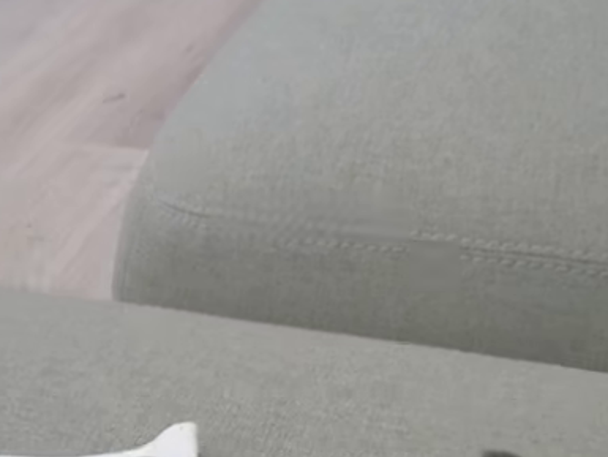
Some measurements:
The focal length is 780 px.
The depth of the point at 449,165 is 16.4 inches.
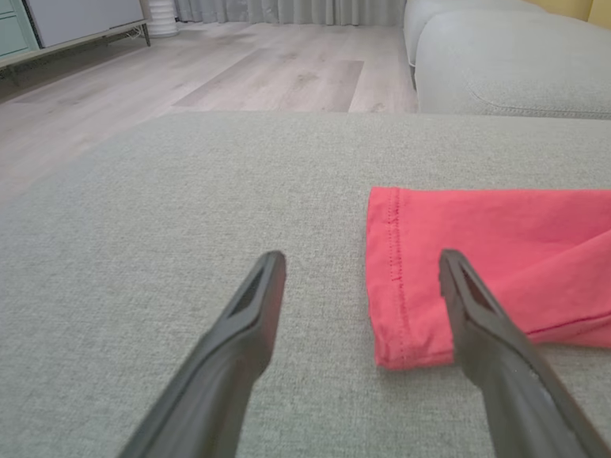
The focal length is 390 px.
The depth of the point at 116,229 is 10.3 inches.
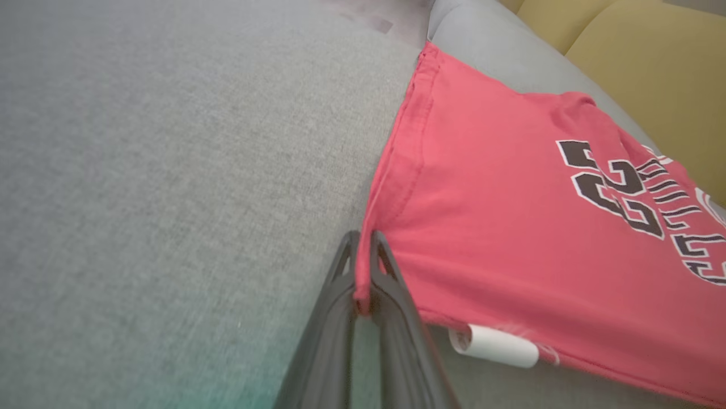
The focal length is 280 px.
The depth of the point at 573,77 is 29.1 inches.
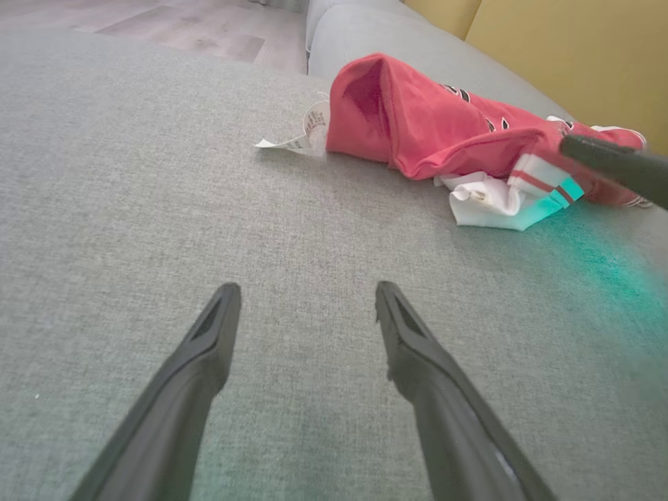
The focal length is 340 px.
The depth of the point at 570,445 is 5.4 inches.
